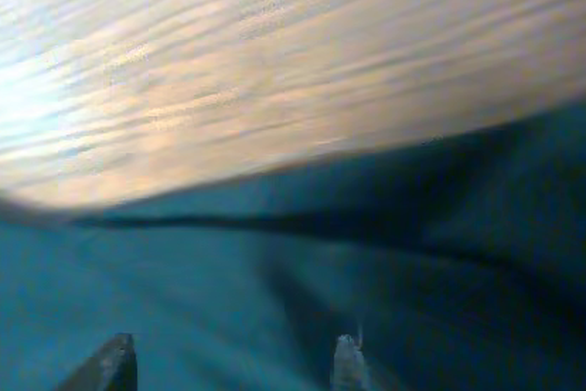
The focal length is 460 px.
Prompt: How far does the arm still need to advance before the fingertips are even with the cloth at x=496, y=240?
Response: Around 3.7 centimetres.

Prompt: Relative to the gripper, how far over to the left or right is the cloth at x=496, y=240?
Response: Right by 7.0 centimetres.

